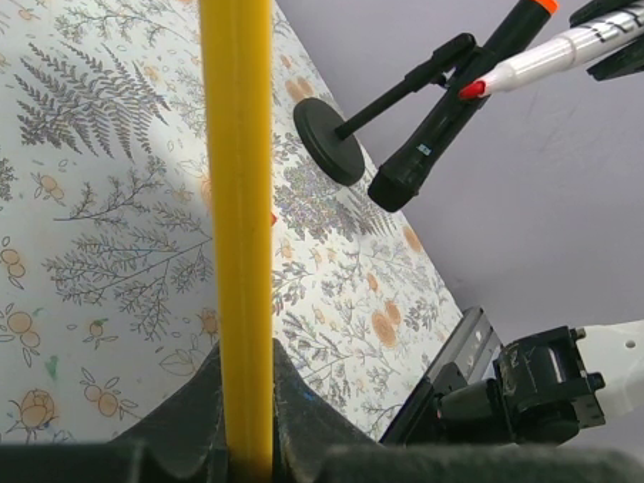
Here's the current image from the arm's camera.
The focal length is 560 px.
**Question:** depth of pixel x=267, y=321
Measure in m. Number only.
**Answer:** 0.065

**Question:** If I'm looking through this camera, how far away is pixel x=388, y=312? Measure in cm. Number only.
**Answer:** 59.2

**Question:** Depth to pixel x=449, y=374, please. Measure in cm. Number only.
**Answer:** 61.9

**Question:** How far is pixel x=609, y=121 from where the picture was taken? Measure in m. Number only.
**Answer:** 0.708

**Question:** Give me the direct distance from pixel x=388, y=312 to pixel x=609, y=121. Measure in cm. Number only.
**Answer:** 36.2

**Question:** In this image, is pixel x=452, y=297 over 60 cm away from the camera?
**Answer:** yes

